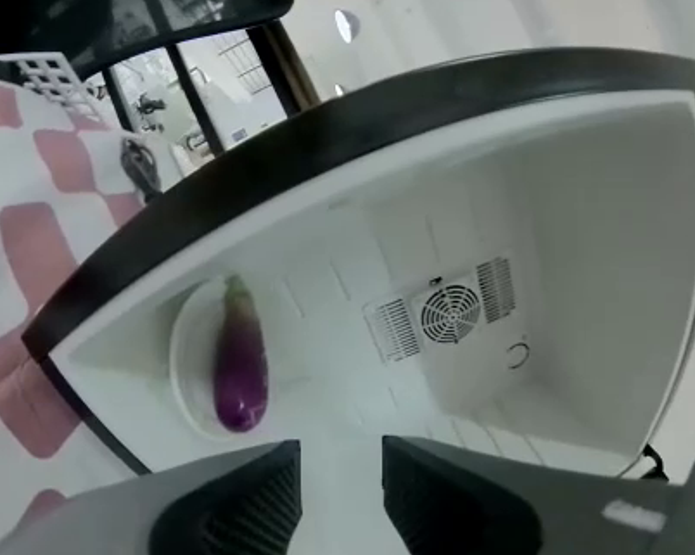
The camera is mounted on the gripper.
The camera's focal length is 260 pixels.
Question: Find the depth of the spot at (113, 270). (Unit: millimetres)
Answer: 91 millimetres.

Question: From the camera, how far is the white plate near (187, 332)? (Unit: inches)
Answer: 8.2 inches.

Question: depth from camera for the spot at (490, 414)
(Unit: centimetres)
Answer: 35.7 centimetres.

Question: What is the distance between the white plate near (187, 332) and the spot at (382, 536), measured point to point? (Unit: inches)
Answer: 13.7 inches.

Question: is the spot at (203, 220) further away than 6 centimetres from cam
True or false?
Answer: True.

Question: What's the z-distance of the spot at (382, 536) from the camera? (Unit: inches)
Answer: 9.5 inches.

